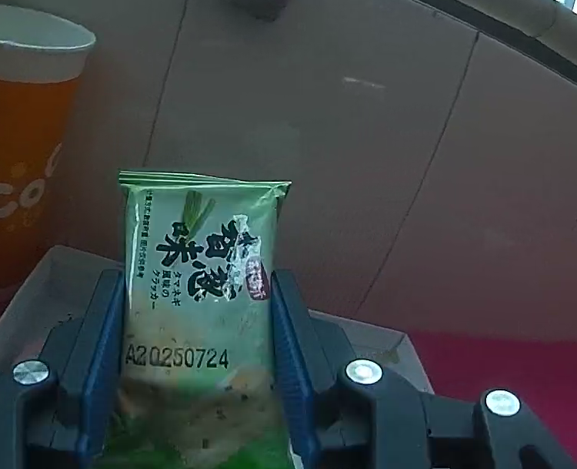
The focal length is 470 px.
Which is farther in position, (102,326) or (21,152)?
(21,152)

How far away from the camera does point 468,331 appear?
434 millimetres

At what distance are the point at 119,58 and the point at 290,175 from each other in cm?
13.5

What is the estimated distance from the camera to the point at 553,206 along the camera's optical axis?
1.256 ft

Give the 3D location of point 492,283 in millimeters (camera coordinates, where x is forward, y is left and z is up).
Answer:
(409, -189, -49)

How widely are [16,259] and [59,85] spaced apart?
0.110 m

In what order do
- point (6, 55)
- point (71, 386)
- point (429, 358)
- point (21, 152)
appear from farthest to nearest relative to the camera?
point (429, 358), point (21, 152), point (6, 55), point (71, 386)

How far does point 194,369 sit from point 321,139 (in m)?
0.227

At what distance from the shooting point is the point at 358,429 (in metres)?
0.078

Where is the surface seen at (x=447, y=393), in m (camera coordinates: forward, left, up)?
(0.352, -0.130, -0.129)

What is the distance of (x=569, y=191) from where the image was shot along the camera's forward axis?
0.380m

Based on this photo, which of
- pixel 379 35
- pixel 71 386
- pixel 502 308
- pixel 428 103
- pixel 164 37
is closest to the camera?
pixel 71 386

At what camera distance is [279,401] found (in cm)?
10.7

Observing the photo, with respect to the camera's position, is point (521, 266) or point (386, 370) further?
point (521, 266)

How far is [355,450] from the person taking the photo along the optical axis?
0.075 meters

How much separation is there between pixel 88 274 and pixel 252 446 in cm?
20.0

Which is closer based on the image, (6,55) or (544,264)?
(6,55)

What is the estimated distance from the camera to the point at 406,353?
0.318 meters

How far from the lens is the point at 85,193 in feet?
0.967

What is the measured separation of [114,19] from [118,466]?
24.1 cm

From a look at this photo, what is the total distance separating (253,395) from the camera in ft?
0.348

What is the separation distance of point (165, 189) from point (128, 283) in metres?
0.025

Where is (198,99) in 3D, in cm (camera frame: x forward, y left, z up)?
(27.8, 5.4, 8.2)
